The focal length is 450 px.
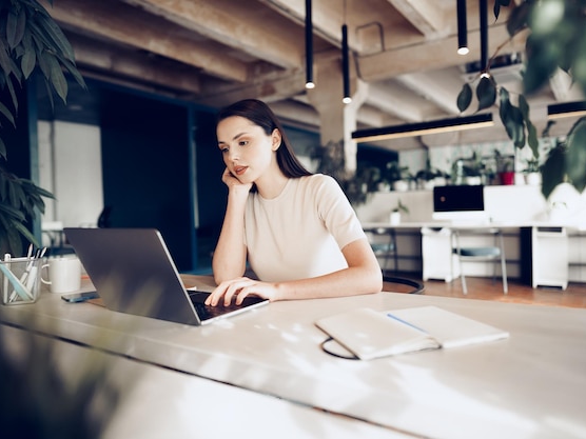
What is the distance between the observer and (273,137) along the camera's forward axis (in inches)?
68.8

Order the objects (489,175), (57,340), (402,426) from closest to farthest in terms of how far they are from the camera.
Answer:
(402,426) → (57,340) → (489,175)

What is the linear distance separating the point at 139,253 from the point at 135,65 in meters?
6.44

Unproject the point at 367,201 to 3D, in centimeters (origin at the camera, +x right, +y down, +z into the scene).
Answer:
(122, -29, 725)

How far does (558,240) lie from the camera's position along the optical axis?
217 inches

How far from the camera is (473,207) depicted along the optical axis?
601 cm

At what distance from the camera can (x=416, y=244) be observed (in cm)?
703

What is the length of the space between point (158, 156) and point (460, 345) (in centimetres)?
727

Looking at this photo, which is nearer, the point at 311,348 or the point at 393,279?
the point at 311,348

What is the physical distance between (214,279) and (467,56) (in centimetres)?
518

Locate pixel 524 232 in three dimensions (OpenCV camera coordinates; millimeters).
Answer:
(3189, 175, 6044)

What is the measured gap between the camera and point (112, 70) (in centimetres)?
632

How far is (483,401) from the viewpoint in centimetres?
51

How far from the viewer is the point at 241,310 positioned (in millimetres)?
1014

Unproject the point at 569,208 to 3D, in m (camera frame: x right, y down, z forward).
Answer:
(3.68, -0.14, 5.81)

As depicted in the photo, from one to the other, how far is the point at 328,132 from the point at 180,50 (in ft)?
7.63

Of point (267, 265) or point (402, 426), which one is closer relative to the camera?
point (402, 426)

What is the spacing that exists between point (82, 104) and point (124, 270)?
7.20m

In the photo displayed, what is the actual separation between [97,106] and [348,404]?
780 centimetres

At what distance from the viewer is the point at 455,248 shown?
19.1ft

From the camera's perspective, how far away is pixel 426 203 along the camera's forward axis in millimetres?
6989

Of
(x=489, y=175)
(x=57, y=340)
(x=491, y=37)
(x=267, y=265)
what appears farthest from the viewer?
(x=489, y=175)

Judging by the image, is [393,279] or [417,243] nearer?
[393,279]
